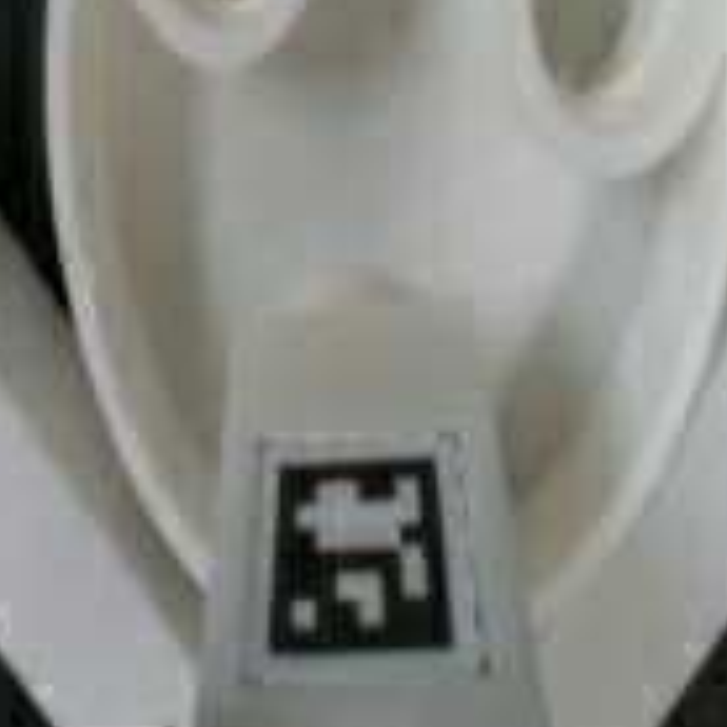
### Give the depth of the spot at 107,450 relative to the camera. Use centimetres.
14.1 centimetres.

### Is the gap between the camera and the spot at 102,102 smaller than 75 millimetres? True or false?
False.

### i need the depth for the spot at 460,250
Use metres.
0.151 metres.

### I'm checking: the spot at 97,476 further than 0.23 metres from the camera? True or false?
False.

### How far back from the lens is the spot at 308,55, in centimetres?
14.4 centimetres.

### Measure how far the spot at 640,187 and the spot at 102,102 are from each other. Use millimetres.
91 millimetres.

